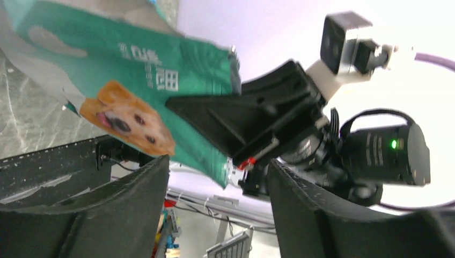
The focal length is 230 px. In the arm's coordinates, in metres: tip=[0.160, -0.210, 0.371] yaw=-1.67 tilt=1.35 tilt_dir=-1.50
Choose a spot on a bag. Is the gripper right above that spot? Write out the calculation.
Bag: at (155, 80)
Spot straight below the gripper: left of the image
Offset right in the image ≈ 0.056 m
Offset up in the image ≈ 0.017 m
Image right, in the arm's axes = (cos(yaw), sin(yaw)) = (cos(-1.67), sin(-1.67)) = (-0.099, -0.995)
Image up, in the arm's axes = (-sin(yaw), cos(yaw)) = (0.995, -0.099)
Move = offset right × image right + offset up × image up = 0.056 × (-0.099, -0.995) + 0.017 × (0.995, -0.099) = (0.011, -0.057) m
Goal = tip + move = (0.160, -0.210) + (0.011, -0.057) = (0.171, -0.267) m
Length of the move = √(0.011² + (-0.057)²) = 0.058 m
Lined up (within 0.02 m)? 0.058 ≥ 0.02, so no
